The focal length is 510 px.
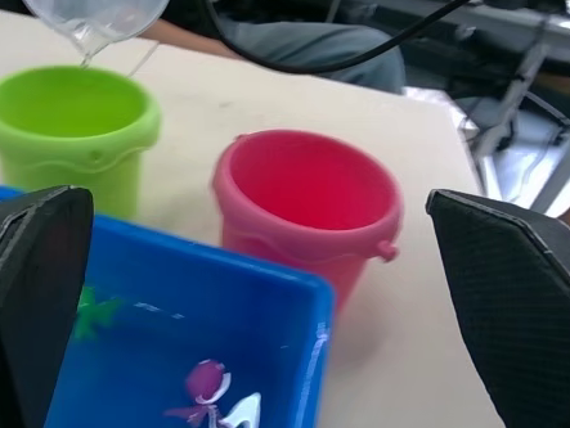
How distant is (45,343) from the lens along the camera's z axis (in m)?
0.070

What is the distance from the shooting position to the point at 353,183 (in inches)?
14.13

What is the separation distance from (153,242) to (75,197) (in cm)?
19.4

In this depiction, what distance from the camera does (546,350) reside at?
70mm

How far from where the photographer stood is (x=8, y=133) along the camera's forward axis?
0.287 m

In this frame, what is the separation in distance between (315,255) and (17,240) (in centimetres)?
22.8

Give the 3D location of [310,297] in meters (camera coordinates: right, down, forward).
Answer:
(0.013, 0.043, 0.267)

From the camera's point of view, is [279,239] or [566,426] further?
[279,239]

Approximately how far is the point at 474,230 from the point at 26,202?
0.241ft

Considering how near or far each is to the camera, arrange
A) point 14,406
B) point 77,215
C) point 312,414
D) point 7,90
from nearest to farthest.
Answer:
point 14,406, point 77,215, point 312,414, point 7,90

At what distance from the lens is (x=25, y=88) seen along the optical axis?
33.3cm

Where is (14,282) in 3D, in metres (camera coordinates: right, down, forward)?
(-0.034, 0.009, 0.060)

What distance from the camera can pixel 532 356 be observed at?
7.3 cm

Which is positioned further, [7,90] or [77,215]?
[7,90]

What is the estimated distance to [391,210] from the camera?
31.3 cm

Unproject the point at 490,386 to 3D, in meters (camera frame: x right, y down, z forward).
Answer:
(0.032, 0.027, 0.084)

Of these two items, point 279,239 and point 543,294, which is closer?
point 543,294

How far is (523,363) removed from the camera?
75 millimetres

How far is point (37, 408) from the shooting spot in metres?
0.068

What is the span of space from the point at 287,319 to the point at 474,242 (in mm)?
194

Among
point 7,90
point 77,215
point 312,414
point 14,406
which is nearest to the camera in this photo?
point 14,406

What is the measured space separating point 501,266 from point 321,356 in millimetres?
168
